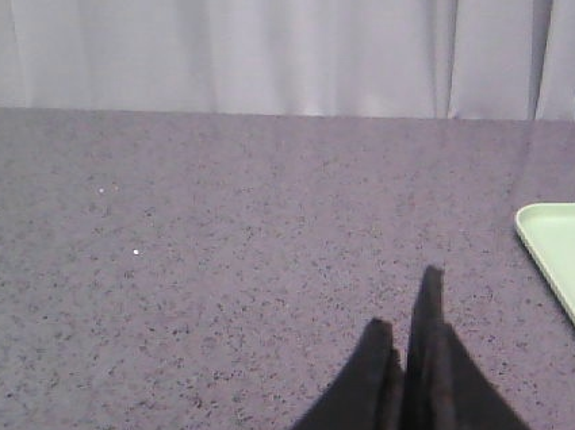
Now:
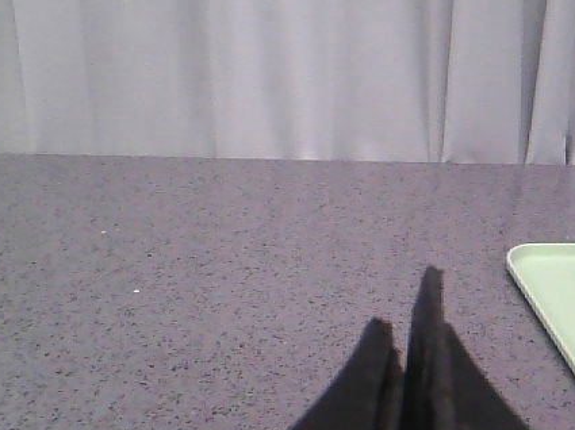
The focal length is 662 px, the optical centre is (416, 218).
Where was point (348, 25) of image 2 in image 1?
out of view
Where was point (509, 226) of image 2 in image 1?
[517, 185]
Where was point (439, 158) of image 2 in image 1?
[445, 114]
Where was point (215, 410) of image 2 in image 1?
[217, 375]
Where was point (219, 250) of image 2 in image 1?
[221, 210]
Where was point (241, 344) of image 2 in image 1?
[243, 307]
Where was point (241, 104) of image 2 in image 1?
[241, 57]
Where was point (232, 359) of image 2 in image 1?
[234, 322]
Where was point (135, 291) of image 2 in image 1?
[135, 252]
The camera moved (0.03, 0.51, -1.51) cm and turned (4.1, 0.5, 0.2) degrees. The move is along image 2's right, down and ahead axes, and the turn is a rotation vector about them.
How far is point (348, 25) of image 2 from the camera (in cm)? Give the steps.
In image 1: out of view, so can't triangulate
Estimated depth ≈ 71.1 cm
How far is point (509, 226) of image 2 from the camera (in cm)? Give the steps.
In image 1: (517, 185)
Lens distortion: small
Corrected for the turn = (517, 185) rotated by (-4.1, -0.5, -0.2) degrees = (511, 232)
Disparity in y = 232 - 226 = 6 px, too small to triangulate
Estimated depth ≈ 64.6 cm
